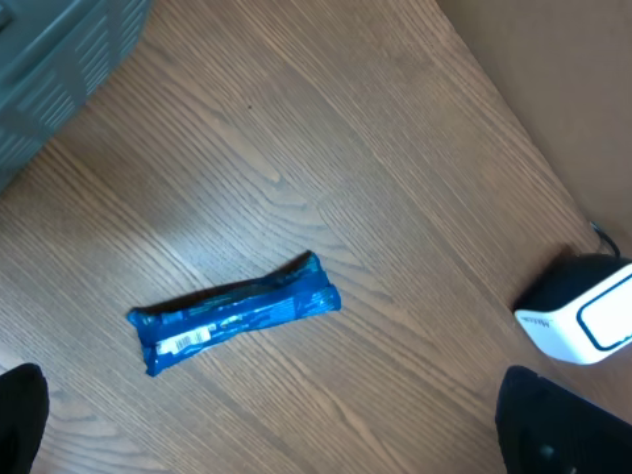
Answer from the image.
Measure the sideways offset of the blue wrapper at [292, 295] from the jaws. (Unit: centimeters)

2.4 right

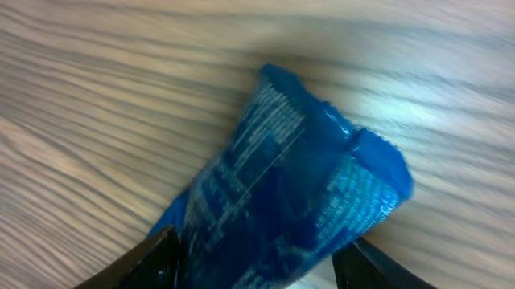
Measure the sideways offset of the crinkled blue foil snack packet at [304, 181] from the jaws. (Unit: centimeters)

1.3 right

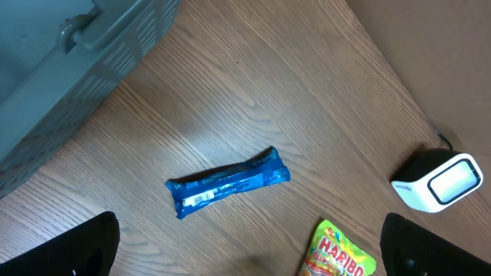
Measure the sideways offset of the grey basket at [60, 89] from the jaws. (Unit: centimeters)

12.3 left

